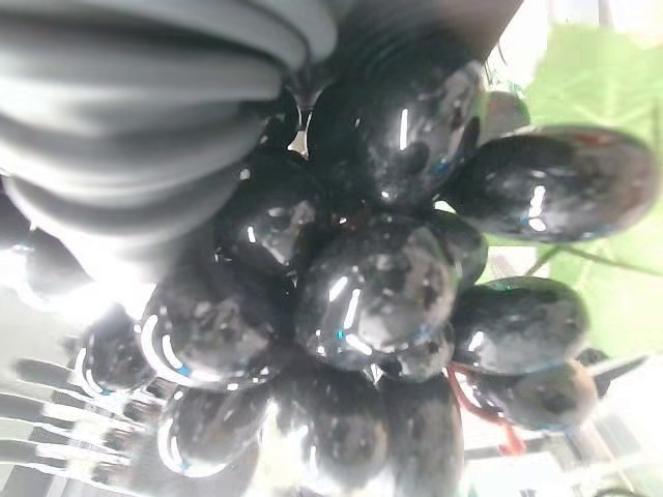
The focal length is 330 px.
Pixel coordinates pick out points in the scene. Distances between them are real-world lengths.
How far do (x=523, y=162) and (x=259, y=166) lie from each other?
5.9cm

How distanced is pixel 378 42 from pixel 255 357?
6.9 cm

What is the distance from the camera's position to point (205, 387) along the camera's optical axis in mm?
75

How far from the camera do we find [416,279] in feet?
0.212

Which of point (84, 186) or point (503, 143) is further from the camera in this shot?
point (503, 143)

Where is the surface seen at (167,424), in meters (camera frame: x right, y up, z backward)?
(-0.038, -0.041, -0.085)

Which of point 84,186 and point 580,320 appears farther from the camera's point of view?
point 580,320

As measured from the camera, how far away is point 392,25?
0.202 feet

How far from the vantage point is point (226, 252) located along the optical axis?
7.5cm

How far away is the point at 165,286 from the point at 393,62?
0.066 metres

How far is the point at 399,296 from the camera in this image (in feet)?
0.209

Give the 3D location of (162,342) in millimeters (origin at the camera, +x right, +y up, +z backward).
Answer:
(-32, -16, -69)

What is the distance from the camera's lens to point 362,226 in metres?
0.070

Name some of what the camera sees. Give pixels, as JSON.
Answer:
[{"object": "black grapes", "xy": [372, 301]}]

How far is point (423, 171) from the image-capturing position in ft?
0.230

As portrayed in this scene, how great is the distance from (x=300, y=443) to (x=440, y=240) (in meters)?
0.054

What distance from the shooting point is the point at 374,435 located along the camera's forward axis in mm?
73
